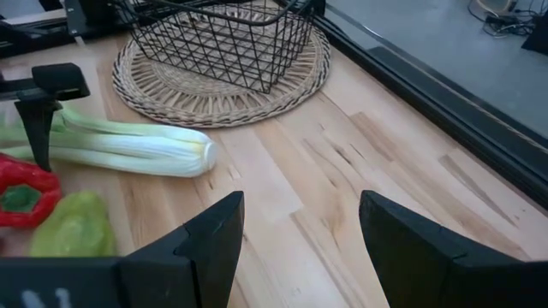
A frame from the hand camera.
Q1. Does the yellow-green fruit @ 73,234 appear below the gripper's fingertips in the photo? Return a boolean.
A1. true

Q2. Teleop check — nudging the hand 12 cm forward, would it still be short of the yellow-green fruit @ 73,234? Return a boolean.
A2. false

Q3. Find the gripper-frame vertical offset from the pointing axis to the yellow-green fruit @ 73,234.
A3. 8.7 cm down

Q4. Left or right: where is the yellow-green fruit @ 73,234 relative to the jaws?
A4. left

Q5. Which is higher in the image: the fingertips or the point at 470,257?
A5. the fingertips

